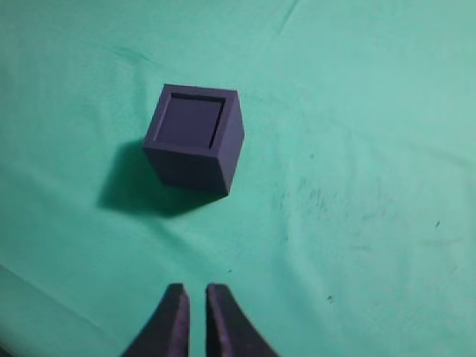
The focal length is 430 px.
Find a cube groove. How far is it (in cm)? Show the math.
Pixel: (195, 139)
Edge pixels: (165, 114), (217, 125)
Span in pixels = √((217 − 165)² + (125 − 114)²) = 53 px
Physical span ≈ 5.7 cm
Depth = focal length × physical span / span in pixels = 430 × 5.7 / 53 = 46.2 cm
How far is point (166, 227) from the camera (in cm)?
47.4
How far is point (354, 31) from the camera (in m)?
0.544
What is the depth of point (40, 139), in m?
0.569
